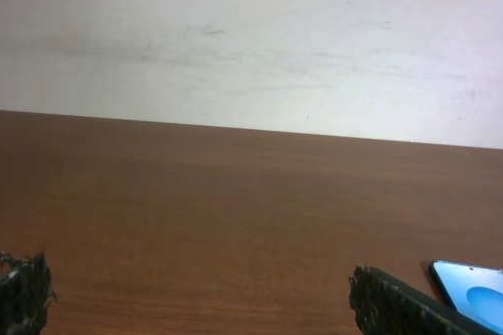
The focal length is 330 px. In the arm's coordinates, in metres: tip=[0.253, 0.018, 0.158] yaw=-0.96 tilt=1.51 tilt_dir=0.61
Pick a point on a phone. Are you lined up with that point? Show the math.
Phone: at (482, 291)
Going straight down, the gripper lands: below the picture
Offset right in the picture ≈ 0.266 m
Offset up in the picture ≈ 0.143 m
Picture right, in the arm's axes = (cos(yaw), sin(yaw)) = (cos(-0.96), sin(-0.96)) = (0.574, -0.819)
Picture up, in the arm's axes = (-sin(yaw), cos(yaw)) = (0.819, 0.574)
Move = offset right × picture right + offset up × picture up = 0.266 × (0.574, -0.819) + 0.143 × (0.819, 0.574) = (0.270, -0.136) m
New position = tip + move = (0.253, 0.018) + (0.270, -0.136) = (0.523, -0.118) m
Length of the move = √(0.270² + (-0.136)²) = 0.302 m
Lined up (within 0.02 m)? 0.302 ≥ 0.02, so no
